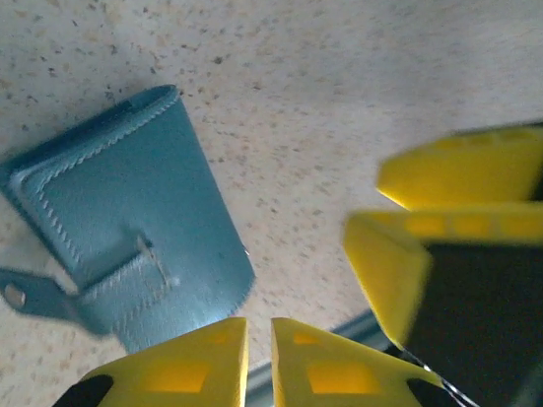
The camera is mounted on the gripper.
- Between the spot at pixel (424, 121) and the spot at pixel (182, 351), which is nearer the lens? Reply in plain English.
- Between the spot at pixel (182, 351) and the spot at pixel (424, 121), the one closer to the camera is the spot at pixel (182, 351).
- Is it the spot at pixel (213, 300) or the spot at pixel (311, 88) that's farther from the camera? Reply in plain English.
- When the spot at pixel (213, 300) and the spot at pixel (311, 88) are compared by camera distance, the farther is the spot at pixel (311, 88).
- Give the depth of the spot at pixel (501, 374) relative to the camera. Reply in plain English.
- The spot at pixel (501, 374) has a depth from the camera of 102 millimetres.
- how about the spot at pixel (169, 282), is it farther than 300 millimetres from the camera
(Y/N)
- N
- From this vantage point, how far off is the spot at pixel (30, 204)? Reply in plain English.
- The estimated depth of the spot at pixel (30, 204) from the camera is 106 millimetres.
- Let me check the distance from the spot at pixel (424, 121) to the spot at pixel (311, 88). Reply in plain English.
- The actual distance between the spot at pixel (424, 121) and the spot at pixel (311, 88) is close to 108 millimetres.
